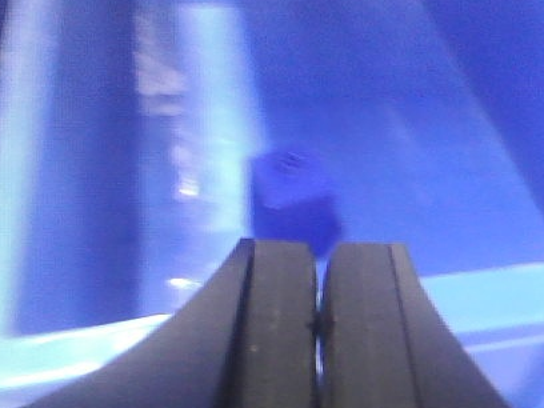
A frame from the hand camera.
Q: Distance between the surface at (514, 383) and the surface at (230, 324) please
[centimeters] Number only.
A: 26.0
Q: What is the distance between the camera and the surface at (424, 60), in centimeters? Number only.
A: 59.2
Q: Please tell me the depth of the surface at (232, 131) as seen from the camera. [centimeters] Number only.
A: 52.8
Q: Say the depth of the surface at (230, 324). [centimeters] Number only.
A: 9.1
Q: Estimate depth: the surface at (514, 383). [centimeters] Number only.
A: 31.3
